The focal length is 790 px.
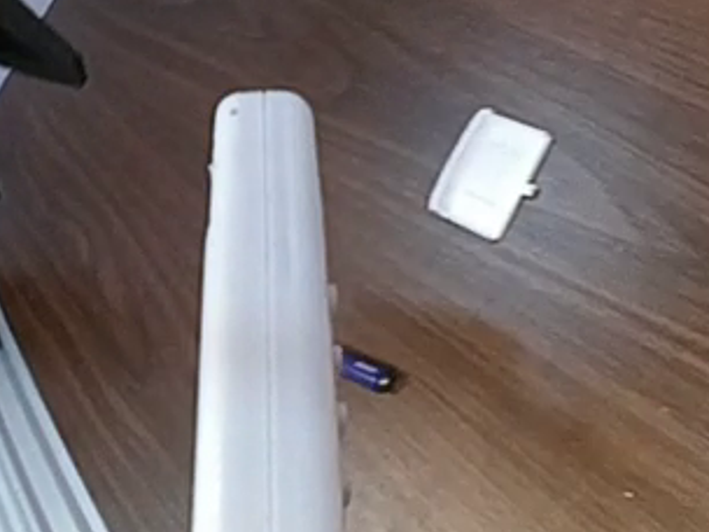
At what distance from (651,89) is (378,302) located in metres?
0.14

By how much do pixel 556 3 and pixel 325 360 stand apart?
28.5 centimetres

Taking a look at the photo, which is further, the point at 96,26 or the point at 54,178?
the point at 96,26

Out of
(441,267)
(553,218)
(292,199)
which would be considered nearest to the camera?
(292,199)

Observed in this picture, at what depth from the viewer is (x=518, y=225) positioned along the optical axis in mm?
312

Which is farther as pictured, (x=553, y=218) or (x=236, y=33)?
(x=236, y=33)

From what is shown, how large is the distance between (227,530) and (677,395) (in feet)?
0.70

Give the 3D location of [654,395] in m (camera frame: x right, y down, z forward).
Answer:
(0.103, 0.046, 0.258)

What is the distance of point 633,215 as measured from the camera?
0.926 ft

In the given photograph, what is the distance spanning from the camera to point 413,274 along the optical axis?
0.34m

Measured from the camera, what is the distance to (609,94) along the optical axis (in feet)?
0.99

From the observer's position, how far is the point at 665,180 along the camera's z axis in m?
0.28

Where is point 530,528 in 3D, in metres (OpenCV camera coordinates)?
(0.064, 0.094, 0.270)

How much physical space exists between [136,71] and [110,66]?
0.04 meters

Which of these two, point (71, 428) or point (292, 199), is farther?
point (71, 428)

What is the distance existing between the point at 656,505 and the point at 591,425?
0.04 metres

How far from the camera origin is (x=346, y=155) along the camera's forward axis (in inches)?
15.09

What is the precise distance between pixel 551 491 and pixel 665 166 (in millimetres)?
124

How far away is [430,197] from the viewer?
13.47 inches

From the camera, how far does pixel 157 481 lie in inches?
15.42

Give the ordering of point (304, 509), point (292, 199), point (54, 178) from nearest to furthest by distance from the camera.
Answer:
point (304, 509) → point (292, 199) → point (54, 178)

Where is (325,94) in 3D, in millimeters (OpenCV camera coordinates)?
(-15, -89, 406)

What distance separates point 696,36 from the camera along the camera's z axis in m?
0.28
